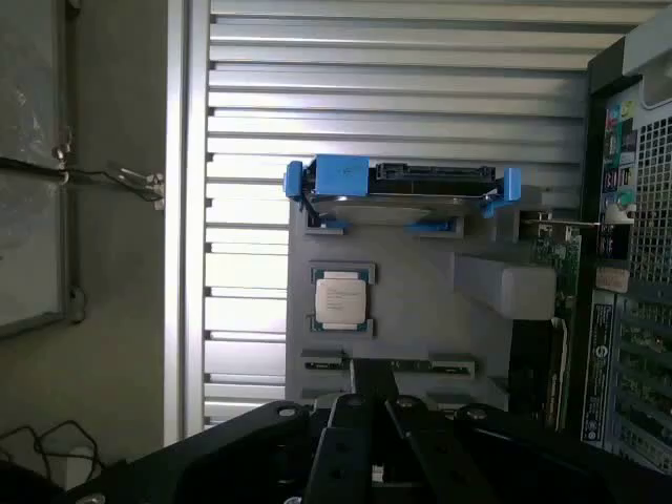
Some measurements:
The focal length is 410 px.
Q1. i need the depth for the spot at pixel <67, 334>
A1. Approximately 48.0 inches.

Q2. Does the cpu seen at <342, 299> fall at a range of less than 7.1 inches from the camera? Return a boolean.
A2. False

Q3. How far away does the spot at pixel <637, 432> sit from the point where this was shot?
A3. Approximately 12.6 inches.

